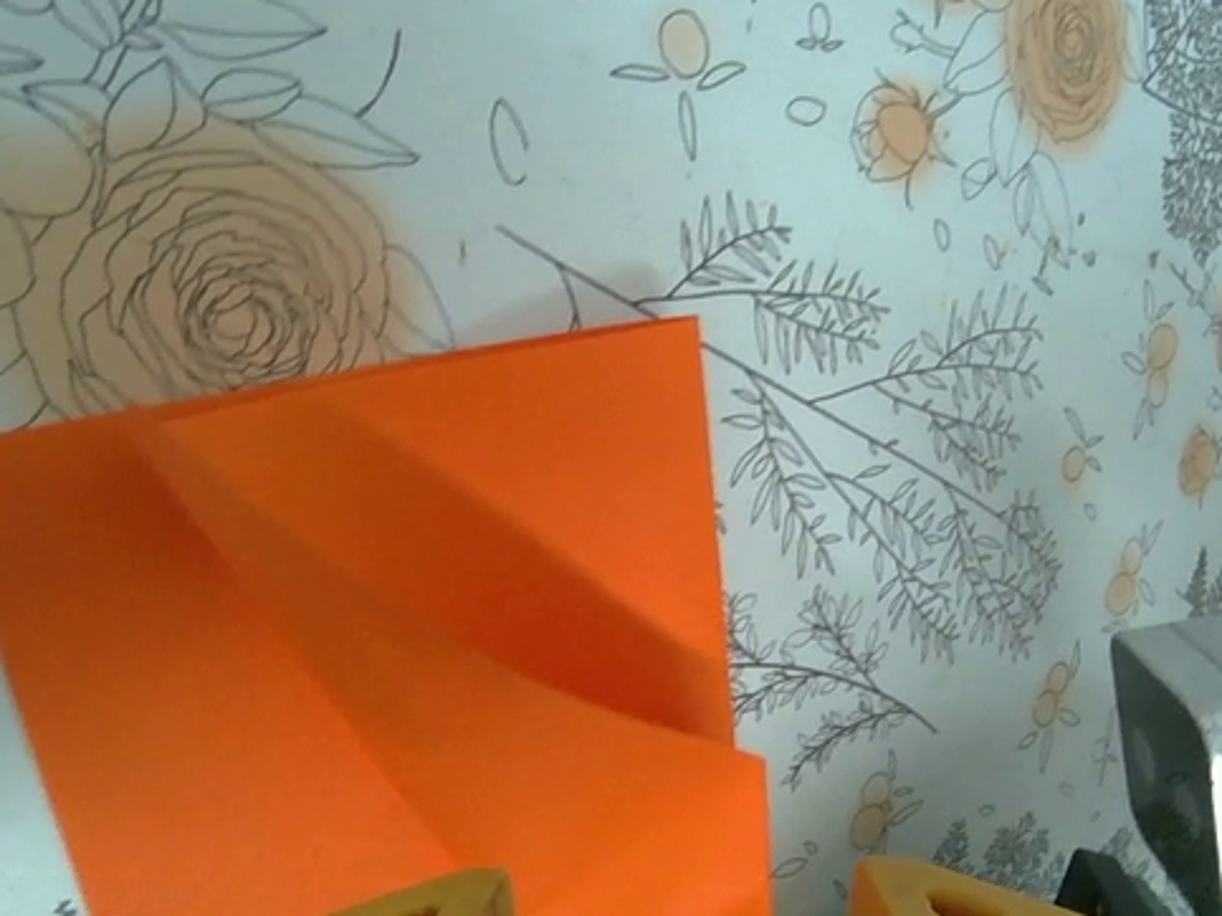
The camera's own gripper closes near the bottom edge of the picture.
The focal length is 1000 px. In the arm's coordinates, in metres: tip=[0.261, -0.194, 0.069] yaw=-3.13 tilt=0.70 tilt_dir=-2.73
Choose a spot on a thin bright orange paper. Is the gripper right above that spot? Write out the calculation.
Thin bright orange paper: pixel (355, 636)
Where the gripper would land: (449, 748)
Error right in the picture ≈ -0.011 m
Error up in the picture ≈ 0.017 m
Picture right, in the arm's axes = (cos(yaw), sin(yaw)) = (cos(-3.13), sin(-3.13)) = (-1.000, -0.012)
Picture up, in the arm's axes = (-sin(yaw), cos(yaw)) = (0.012, -1.000)
Move = error right × picture right + error up × picture up = -0.011 × (-1.000, -0.012) + 0.017 × (0.012, -1.000) = (0.011, -0.017) m
New position = tip + move = (0.261, -0.194) + (0.011, -0.017) = (0.272, -0.211) m
Distance to move = √(0.011² + (-0.017)²) = 0.02025 m
Lined up (within 0.02 m)? 0.02025 ≥ 0.02, so no
